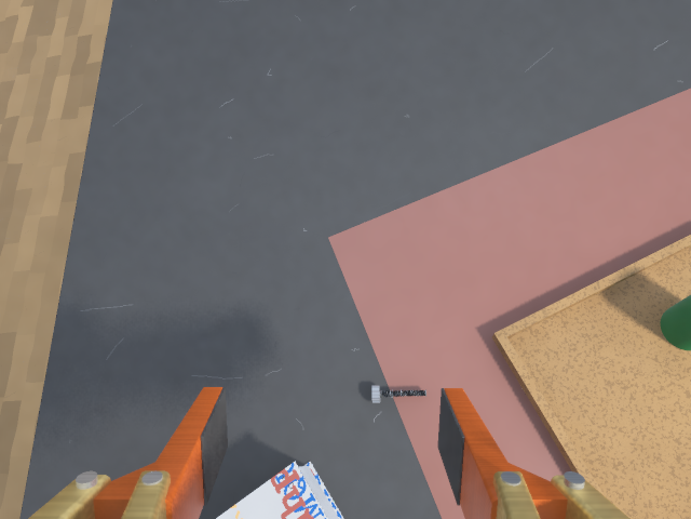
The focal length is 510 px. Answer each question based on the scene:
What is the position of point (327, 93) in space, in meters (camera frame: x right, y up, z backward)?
(-0.013, 0.118, -0.360)

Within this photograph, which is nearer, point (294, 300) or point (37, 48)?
point (294, 300)

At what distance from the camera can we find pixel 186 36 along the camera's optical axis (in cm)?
40.2

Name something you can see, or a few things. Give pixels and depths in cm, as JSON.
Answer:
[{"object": "bolt", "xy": [381, 394], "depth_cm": 27.3}]

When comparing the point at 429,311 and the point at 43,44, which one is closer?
the point at 429,311

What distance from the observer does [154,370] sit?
0.303m

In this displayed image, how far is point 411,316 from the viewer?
29.2 centimetres

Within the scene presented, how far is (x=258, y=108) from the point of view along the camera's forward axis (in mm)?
364

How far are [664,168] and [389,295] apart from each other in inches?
7.15

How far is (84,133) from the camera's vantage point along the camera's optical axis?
1.383m

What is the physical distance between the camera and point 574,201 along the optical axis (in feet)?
0.994

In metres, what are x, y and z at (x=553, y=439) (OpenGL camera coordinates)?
(0.106, -0.091, -0.257)

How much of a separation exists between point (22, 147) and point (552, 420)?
1.568 metres

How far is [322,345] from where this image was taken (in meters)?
0.294

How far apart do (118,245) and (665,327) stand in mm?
330

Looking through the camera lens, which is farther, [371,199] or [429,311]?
[371,199]

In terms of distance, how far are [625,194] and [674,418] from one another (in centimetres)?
12.8

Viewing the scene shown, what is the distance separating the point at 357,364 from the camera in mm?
287
